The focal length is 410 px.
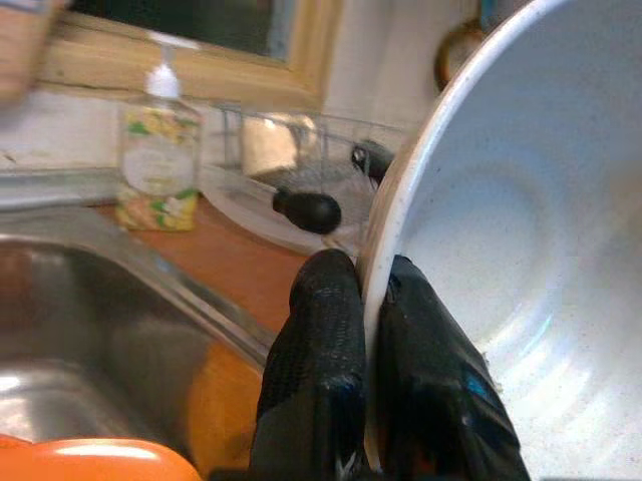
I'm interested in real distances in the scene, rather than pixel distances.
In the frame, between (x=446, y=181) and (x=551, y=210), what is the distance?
52 mm

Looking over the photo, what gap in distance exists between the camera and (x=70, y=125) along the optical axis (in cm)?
43.0

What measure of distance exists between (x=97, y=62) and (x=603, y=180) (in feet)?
1.60

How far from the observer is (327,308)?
0.07 meters

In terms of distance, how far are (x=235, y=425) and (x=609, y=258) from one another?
0.24m

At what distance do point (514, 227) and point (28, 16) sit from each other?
17.27 inches

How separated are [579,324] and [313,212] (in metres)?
0.29

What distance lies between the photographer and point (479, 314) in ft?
0.46

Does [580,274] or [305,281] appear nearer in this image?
[305,281]

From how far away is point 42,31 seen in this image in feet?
1.22

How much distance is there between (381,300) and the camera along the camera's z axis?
0.07m

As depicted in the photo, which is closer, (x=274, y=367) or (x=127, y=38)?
(x=274, y=367)

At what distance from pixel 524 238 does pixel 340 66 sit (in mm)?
687

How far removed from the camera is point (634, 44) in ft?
0.34

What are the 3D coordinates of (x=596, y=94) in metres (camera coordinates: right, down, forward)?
(0.080, -0.043, 0.117)

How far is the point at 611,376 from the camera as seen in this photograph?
147 mm

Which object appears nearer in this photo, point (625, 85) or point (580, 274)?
point (625, 85)

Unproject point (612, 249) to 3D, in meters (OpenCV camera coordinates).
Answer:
(0.108, 0.003, 0.149)

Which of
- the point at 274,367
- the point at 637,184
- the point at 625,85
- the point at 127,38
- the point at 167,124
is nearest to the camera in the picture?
the point at 274,367

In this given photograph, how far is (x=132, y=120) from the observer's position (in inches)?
14.57

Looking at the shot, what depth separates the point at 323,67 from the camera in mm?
720

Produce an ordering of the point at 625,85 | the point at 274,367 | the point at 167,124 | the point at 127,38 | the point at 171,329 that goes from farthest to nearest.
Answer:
the point at 127,38 → the point at 167,124 → the point at 171,329 → the point at 625,85 → the point at 274,367

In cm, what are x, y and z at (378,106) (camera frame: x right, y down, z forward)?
(11.7, -28.5, 85.0)
